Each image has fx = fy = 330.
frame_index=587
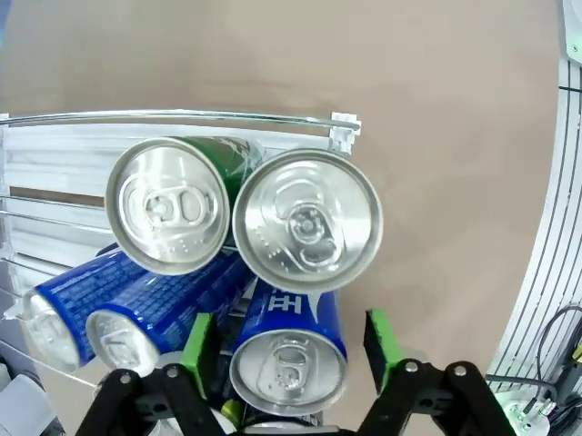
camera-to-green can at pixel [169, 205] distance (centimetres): 11.6
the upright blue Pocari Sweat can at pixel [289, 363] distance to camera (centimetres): 13.0
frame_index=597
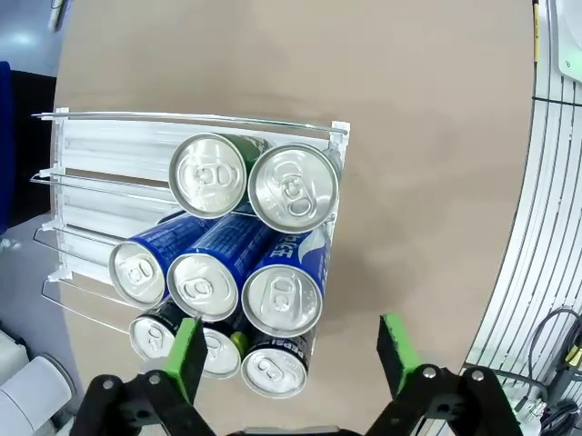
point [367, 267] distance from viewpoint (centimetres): 33.7
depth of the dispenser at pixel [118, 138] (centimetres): 33.7
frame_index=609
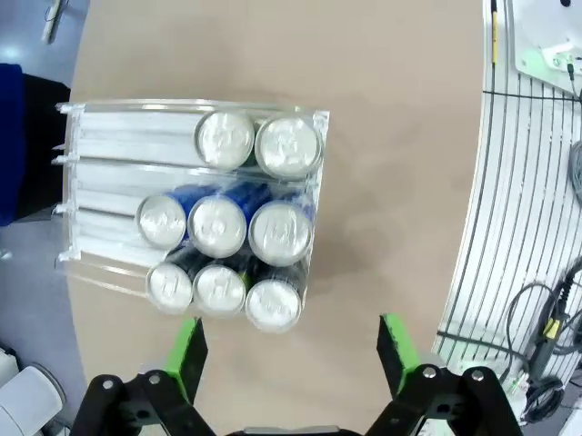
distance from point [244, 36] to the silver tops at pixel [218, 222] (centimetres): 25.3
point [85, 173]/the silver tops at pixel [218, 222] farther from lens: point [85, 173]
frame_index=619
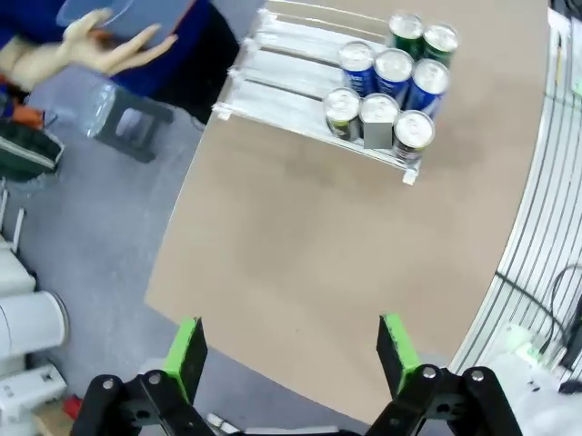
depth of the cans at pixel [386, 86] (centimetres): 41.7
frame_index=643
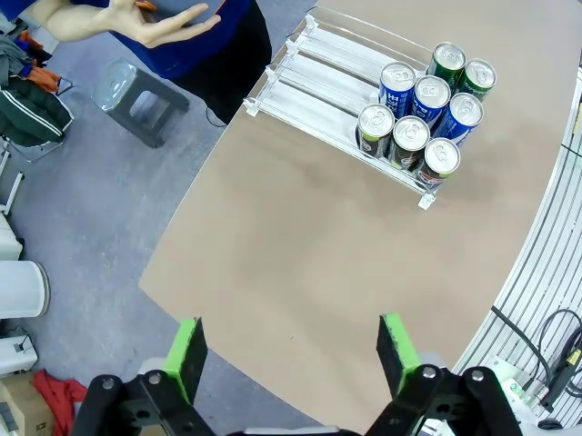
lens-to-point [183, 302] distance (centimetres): 59.6
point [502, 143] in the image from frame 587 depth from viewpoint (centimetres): 23.3
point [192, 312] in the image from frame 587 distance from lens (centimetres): 15.1
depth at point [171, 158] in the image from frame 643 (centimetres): 163.0
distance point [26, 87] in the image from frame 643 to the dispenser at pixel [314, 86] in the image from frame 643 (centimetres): 181.7
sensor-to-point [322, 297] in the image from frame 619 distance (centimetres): 54.8
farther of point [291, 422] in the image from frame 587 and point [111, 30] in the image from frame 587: point [111, 30] in the image from frame 587
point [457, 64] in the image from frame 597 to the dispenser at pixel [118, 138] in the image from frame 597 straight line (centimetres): 38.0
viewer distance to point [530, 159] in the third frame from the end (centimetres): 48.1
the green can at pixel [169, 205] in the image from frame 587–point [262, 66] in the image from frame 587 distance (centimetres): 16.0
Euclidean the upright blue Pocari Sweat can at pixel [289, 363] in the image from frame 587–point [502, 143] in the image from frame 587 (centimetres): 24.3
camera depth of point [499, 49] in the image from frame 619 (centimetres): 47.4
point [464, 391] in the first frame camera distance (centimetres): 8.2
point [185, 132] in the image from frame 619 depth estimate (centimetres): 162.3
